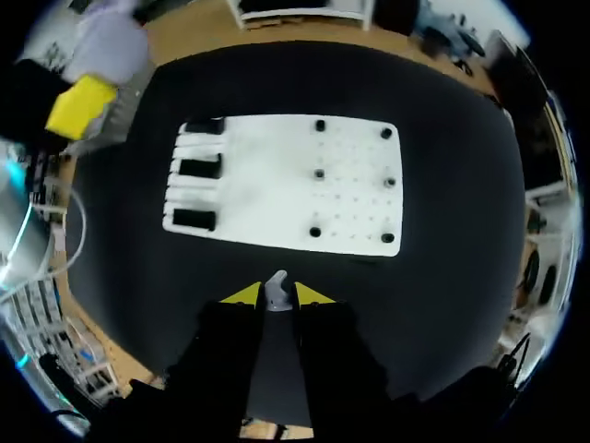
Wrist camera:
[INFO] the white board located at (276, 199) distance to camera: 212 millimeters.
[INFO] depth reading for point (350, 203): 201 millimeters.
[INFO] distance camera to point (190, 293): 225 millimeters.
[INFO] point (308, 281) range from camera: 207 millimeters.
[INFO] point (305, 84) distance from viewpoint: 225 millimeters.
[INFO] viewer distance to point (424, 139): 197 millimeters.
